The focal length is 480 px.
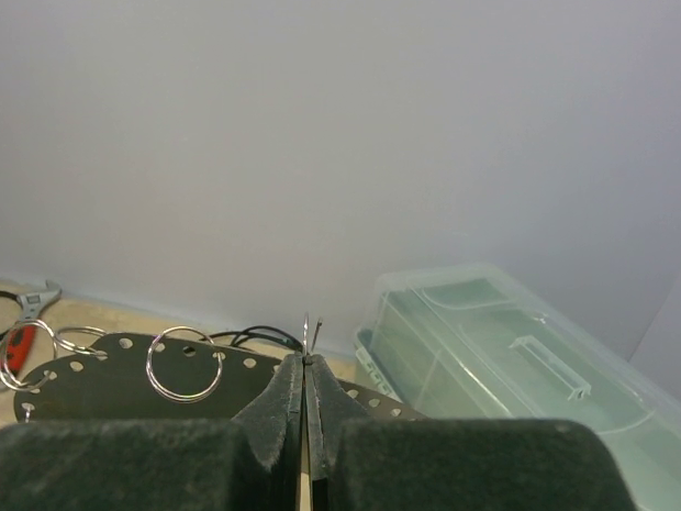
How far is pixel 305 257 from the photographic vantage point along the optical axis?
73.9cm

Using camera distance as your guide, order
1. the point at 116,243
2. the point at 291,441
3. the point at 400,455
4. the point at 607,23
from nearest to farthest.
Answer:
the point at 400,455
the point at 291,441
the point at 607,23
the point at 116,243

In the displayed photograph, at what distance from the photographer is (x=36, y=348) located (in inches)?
26.85

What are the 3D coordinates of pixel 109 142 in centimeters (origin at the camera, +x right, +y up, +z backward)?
(-34.9, 17.1, -69.9)

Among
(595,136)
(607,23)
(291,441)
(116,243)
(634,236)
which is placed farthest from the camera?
(116,243)

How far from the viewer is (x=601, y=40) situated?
56.5 cm

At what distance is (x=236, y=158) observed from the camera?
0.684 metres

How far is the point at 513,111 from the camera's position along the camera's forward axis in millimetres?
610

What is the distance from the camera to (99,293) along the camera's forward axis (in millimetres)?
821

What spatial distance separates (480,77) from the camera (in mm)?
598

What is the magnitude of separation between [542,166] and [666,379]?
326 millimetres

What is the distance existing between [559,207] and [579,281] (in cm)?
12.0

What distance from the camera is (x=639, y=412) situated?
0.450m

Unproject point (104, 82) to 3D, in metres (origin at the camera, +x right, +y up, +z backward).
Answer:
(-0.337, 0.246, -0.661)

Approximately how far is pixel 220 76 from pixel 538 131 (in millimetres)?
421

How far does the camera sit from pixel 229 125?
665 millimetres

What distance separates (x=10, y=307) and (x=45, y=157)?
0.839 feet

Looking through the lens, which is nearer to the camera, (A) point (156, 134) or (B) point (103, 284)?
(A) point (156, 134)

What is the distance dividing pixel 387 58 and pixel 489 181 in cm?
20.9

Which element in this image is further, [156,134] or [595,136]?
[156,134]

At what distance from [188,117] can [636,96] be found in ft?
1.877

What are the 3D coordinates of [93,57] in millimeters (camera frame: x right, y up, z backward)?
(-346, 277, -647)
